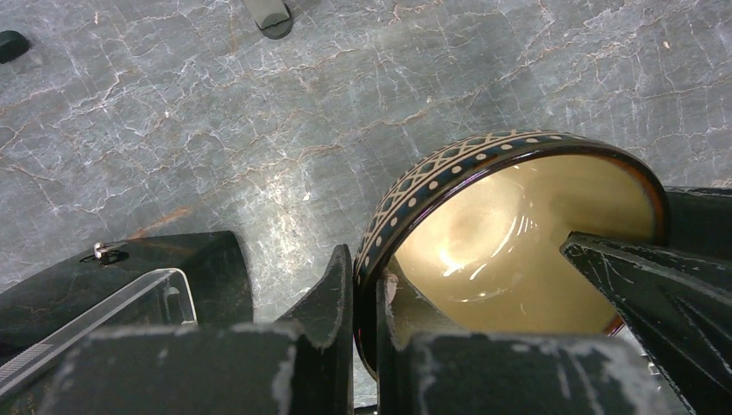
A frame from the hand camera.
Please give distance of the spot at pixel (325, 316) from the spot at pixel (602, 221). Use millimeters. Just the number.
Answer: 114
How distant is the spot at pixel (634, 119) from the spot at pixel (194, 185) in millimeters? Just the number.
Answer: 308
How far away from the viewer does the spot at pixel (23, 161) sit in millimeters? Just the number.
Answer: 244
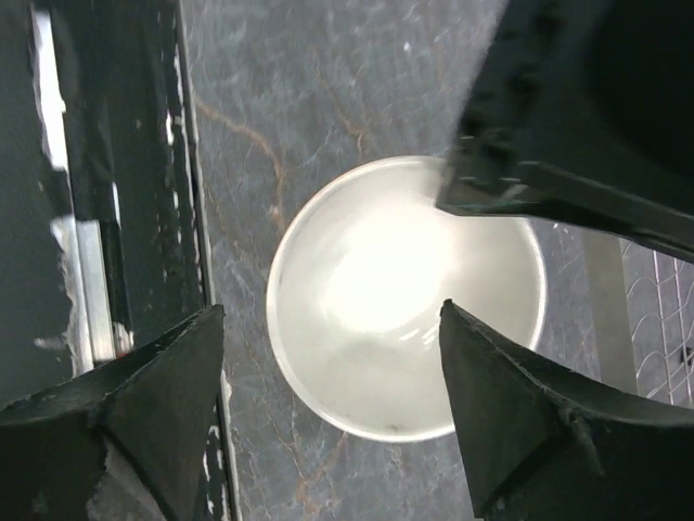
Please give distance of the spot at pixel (483, 136) from the spot at pixel (65, 255). Use millimeters. Just the number.
Answer: 201
How distant is the spot at pixel (480, 351) from the spot at pixel (140, 227) in millimeters? Just the number.
Answer: 195
How far away from the viewer does the spot at pixel (479, 305) sit in millimeters? Just the number.
Answer: 217
